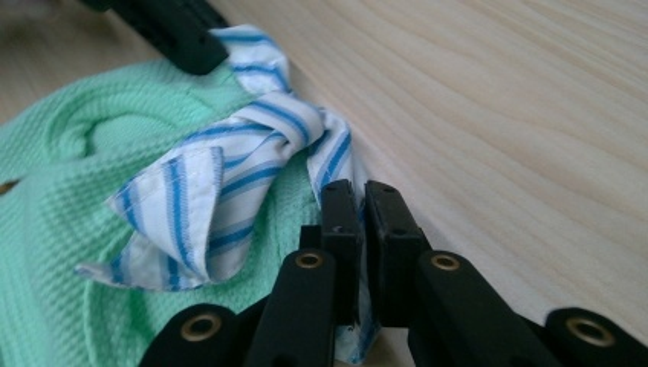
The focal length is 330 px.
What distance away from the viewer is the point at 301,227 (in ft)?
0.276

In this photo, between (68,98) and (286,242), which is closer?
(286,242)

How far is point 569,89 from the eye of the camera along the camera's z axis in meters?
0.136

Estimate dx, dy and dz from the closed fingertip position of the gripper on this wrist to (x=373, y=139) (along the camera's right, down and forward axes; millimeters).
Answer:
(11, -24, 20)

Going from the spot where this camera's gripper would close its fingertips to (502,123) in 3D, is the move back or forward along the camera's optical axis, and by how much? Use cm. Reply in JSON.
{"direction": "forward", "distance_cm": 1.8}

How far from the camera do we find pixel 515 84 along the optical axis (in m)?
0.139

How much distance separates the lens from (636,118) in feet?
0.415

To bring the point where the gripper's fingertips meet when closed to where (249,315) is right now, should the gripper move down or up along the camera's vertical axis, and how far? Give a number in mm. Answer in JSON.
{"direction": "down", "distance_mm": 18}

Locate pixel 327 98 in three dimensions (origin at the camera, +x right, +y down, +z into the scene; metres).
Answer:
(0.002, -0.037, 0.145)

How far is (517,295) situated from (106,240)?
122mm

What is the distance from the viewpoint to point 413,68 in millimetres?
148

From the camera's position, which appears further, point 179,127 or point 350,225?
point 179,127

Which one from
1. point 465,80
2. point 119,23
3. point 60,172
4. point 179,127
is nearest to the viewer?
point 60,172

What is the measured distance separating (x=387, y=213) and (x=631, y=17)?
165mm

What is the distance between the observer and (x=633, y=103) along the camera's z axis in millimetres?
130

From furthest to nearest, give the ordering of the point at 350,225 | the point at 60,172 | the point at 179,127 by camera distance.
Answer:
the point at 179,127 → the point at 60,172 → the point at 350,225

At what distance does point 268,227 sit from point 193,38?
8.9 centimetres

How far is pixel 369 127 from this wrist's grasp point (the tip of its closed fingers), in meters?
0.039

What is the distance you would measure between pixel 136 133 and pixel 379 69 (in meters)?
0.103

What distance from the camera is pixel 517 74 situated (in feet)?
0.464

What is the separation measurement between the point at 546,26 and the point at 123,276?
19.4cm

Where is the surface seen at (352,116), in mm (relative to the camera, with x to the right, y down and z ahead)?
(12, -28, 139)

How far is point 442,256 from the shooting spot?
0.069m

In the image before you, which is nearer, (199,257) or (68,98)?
(199,257)

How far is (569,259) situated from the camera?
0.347ft

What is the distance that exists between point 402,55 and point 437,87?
24 mm

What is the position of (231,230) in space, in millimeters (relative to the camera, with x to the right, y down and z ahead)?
(-25, 13, 90)
